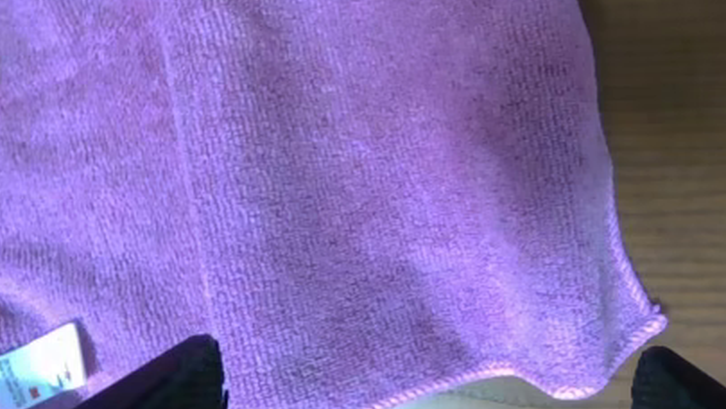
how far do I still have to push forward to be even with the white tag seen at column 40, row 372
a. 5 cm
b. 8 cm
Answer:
b. 8 cm
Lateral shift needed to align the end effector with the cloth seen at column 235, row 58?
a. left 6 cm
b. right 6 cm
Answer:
a. left 6 cm
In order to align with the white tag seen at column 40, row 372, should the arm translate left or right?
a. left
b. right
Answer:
a. left
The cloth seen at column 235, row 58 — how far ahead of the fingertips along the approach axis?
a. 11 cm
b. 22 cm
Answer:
a. 11 cm
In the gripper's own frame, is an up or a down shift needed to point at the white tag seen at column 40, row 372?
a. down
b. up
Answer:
a. down
